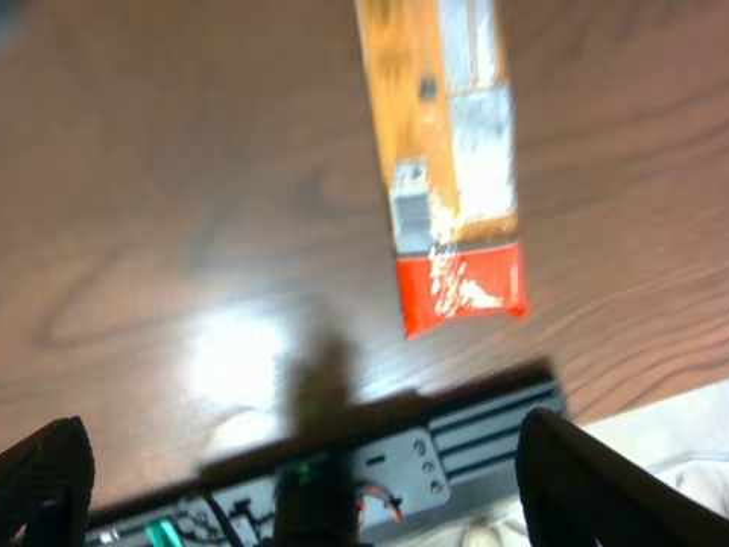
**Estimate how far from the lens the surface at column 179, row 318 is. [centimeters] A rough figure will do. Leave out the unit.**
37

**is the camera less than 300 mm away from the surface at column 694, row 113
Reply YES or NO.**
NO

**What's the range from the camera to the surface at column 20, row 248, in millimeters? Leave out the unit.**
345

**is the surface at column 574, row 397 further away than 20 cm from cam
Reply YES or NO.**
YES

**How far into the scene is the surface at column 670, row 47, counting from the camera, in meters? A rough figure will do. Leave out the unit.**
0.34

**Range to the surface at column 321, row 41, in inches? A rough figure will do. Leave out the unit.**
13

